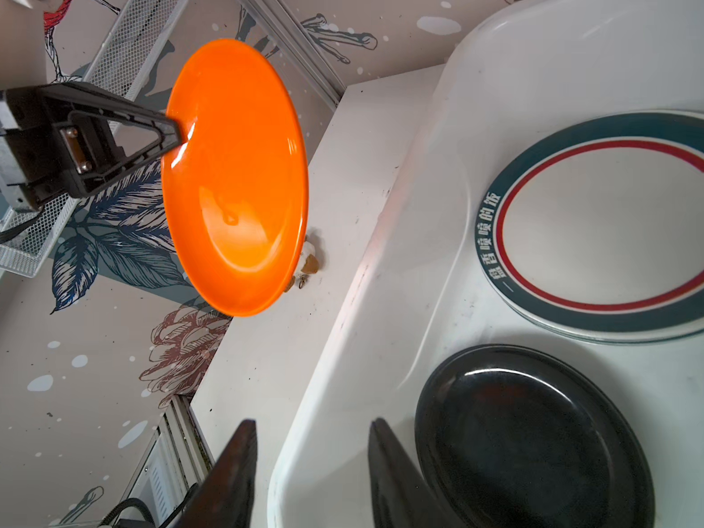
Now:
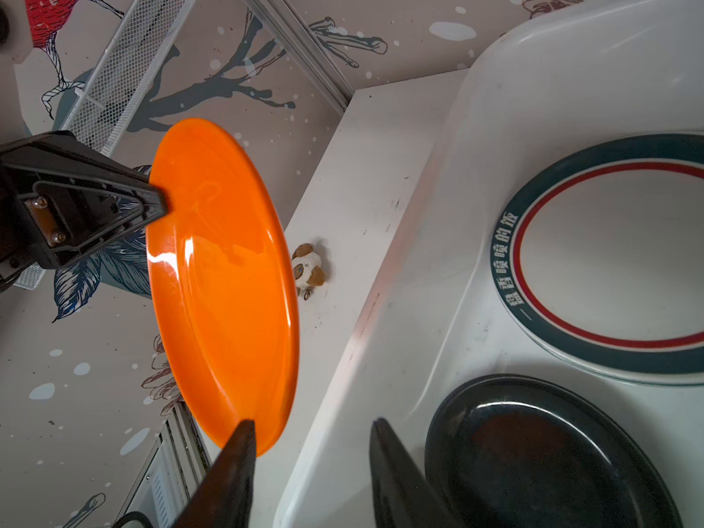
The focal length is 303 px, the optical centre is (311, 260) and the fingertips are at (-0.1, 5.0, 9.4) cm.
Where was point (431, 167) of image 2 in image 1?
[415, 147]
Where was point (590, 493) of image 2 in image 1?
[568, 449]
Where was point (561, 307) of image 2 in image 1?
[540, 278]
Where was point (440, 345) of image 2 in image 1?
[427, 322]
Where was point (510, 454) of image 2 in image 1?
[495, 417]
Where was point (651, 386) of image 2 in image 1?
[621, 345]
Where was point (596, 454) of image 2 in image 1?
[573, 412]
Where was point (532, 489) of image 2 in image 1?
[515, 449]
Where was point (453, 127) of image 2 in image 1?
[436, 110]
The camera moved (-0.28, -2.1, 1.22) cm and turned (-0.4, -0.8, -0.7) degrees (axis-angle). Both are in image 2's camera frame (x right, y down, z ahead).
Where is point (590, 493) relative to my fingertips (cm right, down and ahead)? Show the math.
Same point in image 1: (568, 449)
Lens distortion: small
Without the rotation = (568, 449) rotated by (0.4, 0.8, 0.7) degrees = (572, 451)
Shift in y = 451 − 493 = -42 px
Pixels from centre = 451 − 260 = 191 px
Depth = (focal length × move down − pixels from centre × move ahead) / shift = (303 × (-2.1) − 191 × 1.22) / (-42) = (-636.3 − 233.02) / (-42) = -869.32 / (-42) = 20.7 cm
Right of the camera ≈ 19.1 cm
Down from the camera ≈ 15.0 cm
From the fingertips = (right, down, depth) − fingertips = (19.1, 15.0, 20.7) − (-0.1, 5.0, 9.4) = (19.2, 10.0, 11.3) cm
Would the fingertips close on that exact spot? no
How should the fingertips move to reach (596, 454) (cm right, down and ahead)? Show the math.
Same point in image 1: (573, 412)
Lens distortion: small
Without the rotation = (573, 412) rotated by (0.4, 0.8, 0.7) degrees = (578, 414)
Shift in y = 414 − 454 = -40 px
Pixels from centre = 414 − 260 = 154 px
Depth = (focal length × move down − pixels from centre × move ahead) / shift = (303 × (-2.1) − 154 × 1.22) / (-40) = (-636.3 − 187.88) / (-40) = -824.18 / (-40) = 20.6 cm
Right of the camera ≈ 19.5 cm
Down from the camera ≈ 12.4 cm
From the fingertips = (right, down, depth) − fingertips = (19.5, 12.4, 20.6) − (-0.1, 5.0, 9.4) = (19.6, 7.4, 11.2) cm
Would the fingertips close on that exact spot? no
